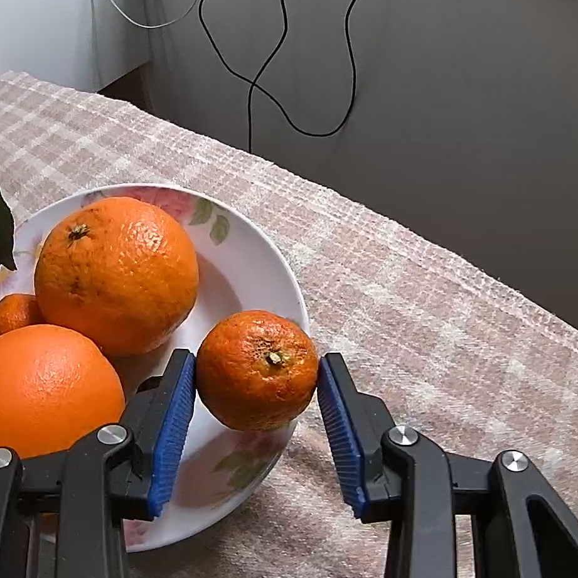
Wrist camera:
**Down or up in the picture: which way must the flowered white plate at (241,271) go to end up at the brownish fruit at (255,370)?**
down

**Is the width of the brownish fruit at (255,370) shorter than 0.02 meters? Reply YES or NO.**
NO

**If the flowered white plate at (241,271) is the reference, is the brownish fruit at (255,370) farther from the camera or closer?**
closer

